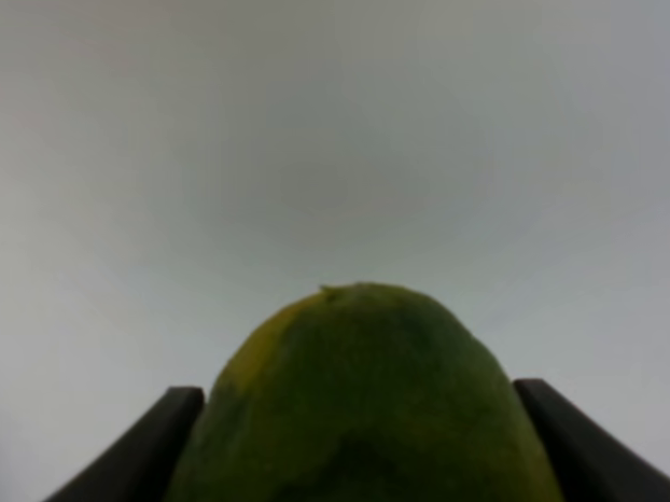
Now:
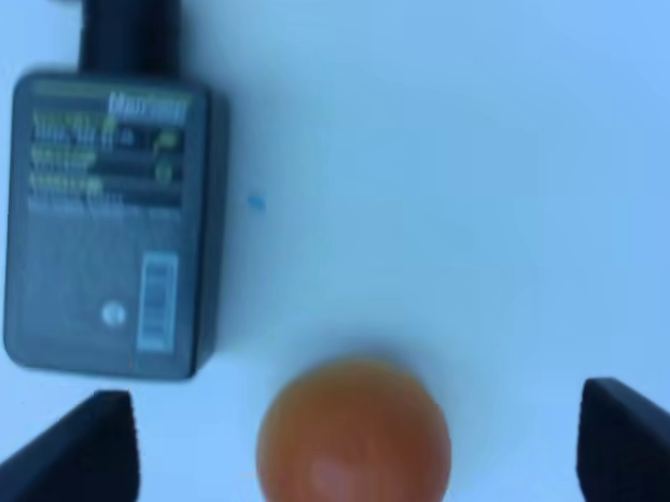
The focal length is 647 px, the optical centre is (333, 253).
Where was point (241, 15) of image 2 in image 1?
out of view
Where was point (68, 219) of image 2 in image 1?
out of view
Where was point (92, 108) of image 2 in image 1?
out of view
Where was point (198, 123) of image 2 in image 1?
out of view
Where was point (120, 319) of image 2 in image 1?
out of view
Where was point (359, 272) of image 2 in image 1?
out of view
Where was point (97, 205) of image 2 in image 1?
out of view
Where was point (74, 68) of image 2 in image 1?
out of view
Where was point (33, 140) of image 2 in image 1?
out of view
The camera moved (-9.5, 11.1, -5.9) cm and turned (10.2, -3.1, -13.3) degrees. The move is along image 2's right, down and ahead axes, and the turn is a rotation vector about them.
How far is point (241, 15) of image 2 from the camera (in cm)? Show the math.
Match in image 1: out of view, so can't triangulate
Depth by eye ≈ 24.2 cm
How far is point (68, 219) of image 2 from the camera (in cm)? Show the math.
Match in image 1: out of view, so can't triangulate
Depth by eye ≈ 20.8 cm
